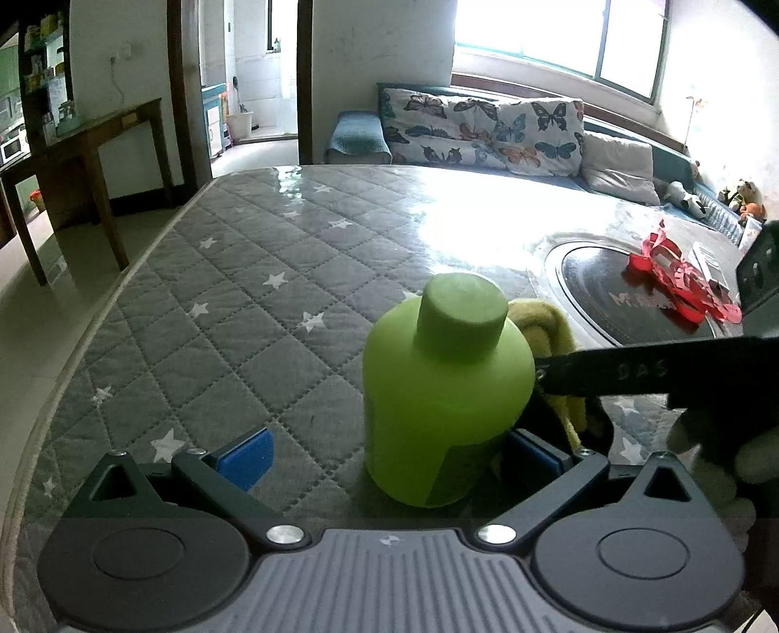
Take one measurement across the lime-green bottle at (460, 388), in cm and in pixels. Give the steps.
Real size ~ 6.1 cm
Edges: (365, 393), (532, 386)
Size in the image = sqrt((532 - 365)**2 + (393 - 386)**2) = 167 px
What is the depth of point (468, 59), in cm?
192.7
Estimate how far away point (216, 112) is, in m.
2.439
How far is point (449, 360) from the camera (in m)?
0.114
